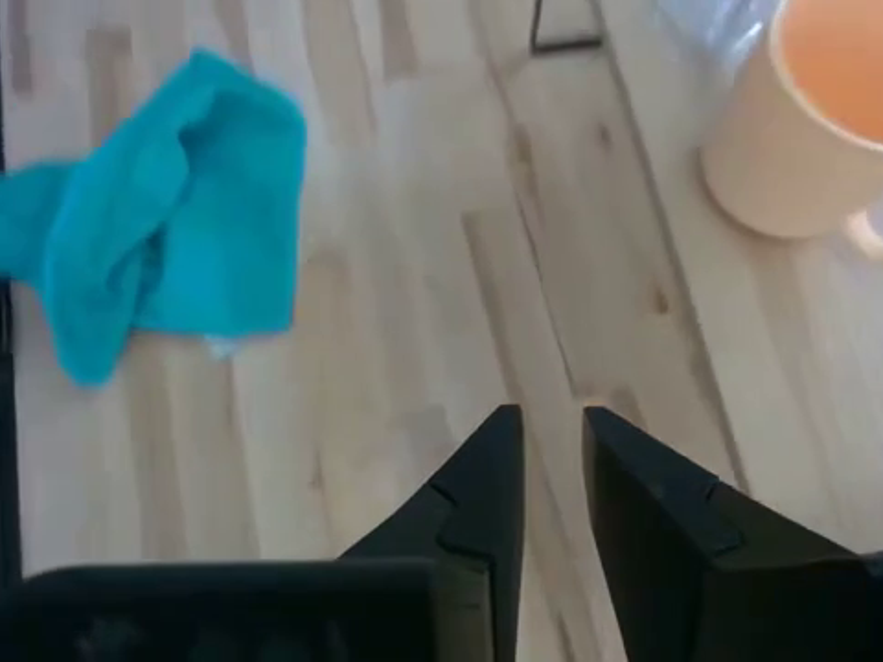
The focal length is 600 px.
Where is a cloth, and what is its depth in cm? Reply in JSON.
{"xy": [142, 230], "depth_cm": 40.4}
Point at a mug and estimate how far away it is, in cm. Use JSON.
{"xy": [867, 85], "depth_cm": 25.0}
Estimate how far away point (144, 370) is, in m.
0.404
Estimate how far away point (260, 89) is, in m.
0.452
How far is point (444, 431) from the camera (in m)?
0.406
